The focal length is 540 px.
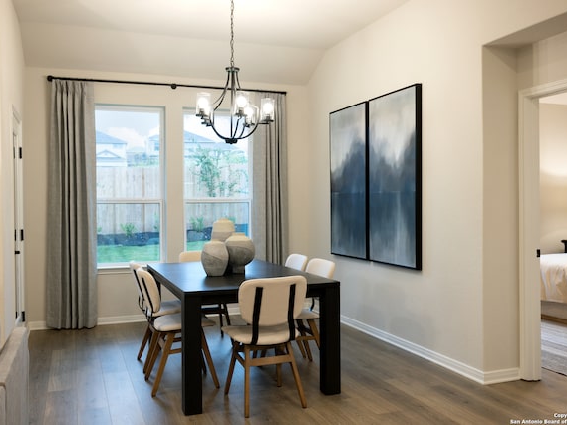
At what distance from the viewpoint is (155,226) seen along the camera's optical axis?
19.8ft

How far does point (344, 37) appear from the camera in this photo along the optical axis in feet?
18.1

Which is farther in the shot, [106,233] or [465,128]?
[106,233]

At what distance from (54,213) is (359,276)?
313 centimetres

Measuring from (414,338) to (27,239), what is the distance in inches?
153

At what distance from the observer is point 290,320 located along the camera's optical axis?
333cm

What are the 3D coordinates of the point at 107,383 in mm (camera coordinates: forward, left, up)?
(3761, 1233, -1198)

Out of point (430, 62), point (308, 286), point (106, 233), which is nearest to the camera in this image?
point (308, 286)

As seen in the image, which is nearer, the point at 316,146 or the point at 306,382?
the point at 306,382

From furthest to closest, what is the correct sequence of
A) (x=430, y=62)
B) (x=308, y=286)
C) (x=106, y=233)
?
(x=106, y=233) > (x=430, y=62) > (x=308, y=286)

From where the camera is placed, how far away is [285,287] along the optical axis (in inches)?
127

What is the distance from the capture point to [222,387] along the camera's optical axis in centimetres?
366

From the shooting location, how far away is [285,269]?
4.23 meters

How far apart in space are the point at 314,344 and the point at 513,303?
68.6 inches

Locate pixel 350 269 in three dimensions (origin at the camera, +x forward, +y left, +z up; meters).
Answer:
(5.51, -0.68, -0.58)

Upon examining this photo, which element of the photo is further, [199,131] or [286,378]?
[199,131]

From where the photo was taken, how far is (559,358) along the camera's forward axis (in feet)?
14.0

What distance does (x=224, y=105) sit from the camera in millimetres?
6262

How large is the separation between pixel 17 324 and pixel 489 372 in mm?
3839

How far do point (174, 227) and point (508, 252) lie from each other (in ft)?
11.6

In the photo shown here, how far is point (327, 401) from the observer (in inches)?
134

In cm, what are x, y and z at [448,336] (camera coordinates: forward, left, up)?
(406, -124, -93)

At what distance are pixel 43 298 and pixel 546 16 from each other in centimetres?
504
